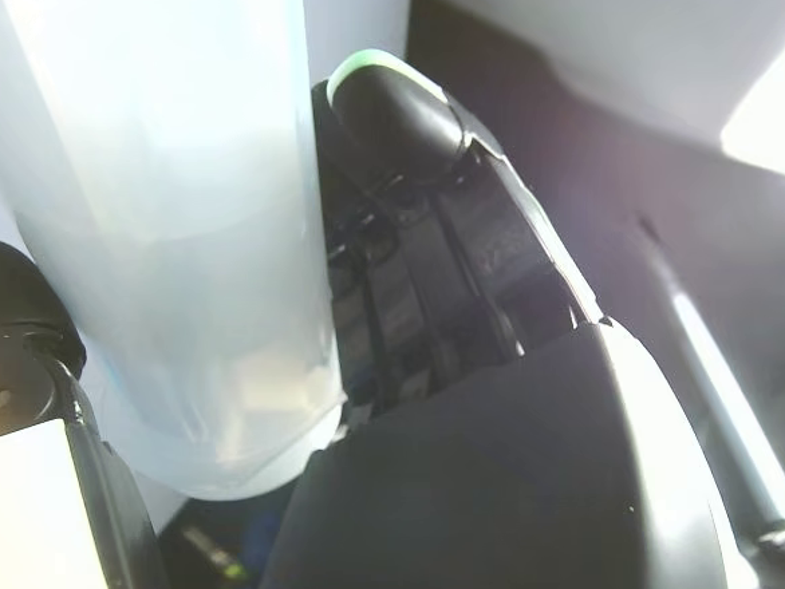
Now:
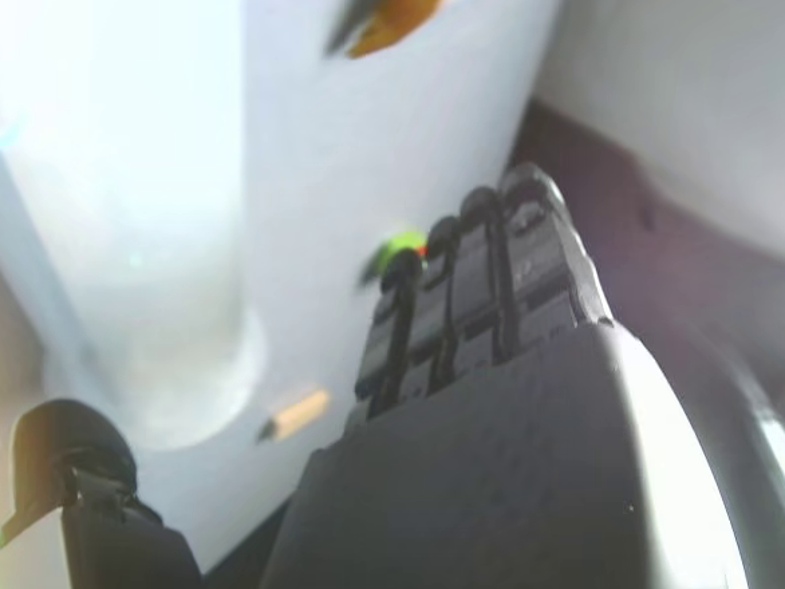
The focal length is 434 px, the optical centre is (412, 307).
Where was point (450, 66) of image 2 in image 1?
out of view
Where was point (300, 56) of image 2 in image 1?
out of view
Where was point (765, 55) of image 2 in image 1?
out of view
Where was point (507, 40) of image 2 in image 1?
out of view
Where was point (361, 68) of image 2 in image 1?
out of view
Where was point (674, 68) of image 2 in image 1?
out of view
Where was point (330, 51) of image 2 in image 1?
out of view
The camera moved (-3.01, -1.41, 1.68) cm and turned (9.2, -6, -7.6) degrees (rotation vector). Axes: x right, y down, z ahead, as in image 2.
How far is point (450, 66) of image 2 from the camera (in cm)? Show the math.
In image 1: out of view, so can't triangulate
Depth by eye ~ 28.2 cm
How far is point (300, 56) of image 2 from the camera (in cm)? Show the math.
In image 1: out of view, so can't triangulate
Depth by eye ~ 18.8 cm
